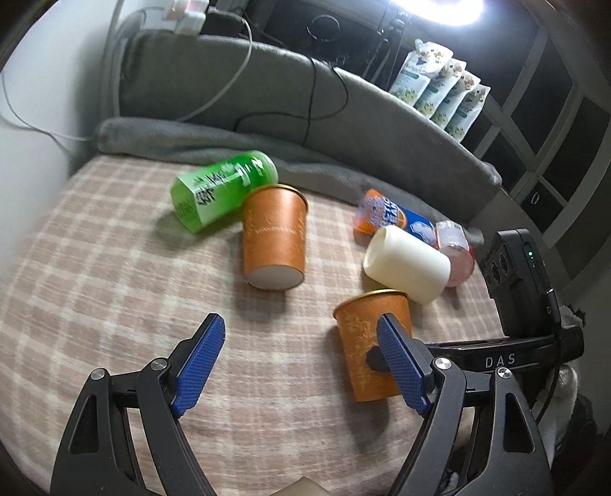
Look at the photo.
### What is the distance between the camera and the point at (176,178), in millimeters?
197

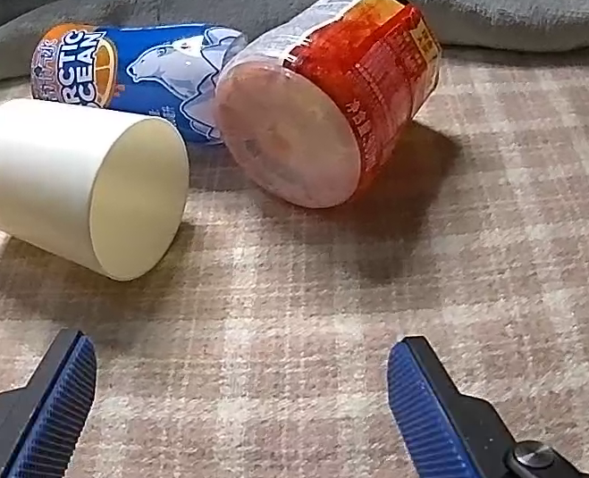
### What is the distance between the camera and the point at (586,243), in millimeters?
245

